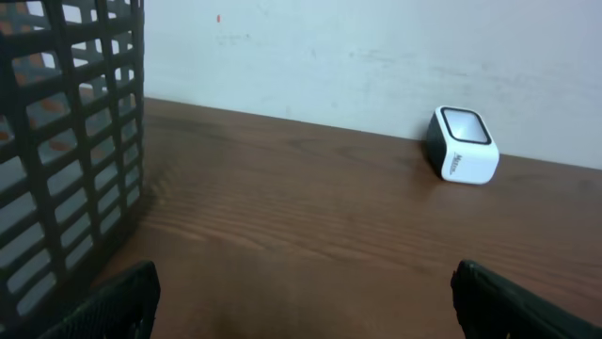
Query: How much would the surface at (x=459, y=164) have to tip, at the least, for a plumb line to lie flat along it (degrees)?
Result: around 2 degrees
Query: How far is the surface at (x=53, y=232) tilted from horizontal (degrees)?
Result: around 80 degrees
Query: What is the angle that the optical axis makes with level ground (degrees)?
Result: around 32 degrees
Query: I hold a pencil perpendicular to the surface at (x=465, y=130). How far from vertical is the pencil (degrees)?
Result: around 20 degrees
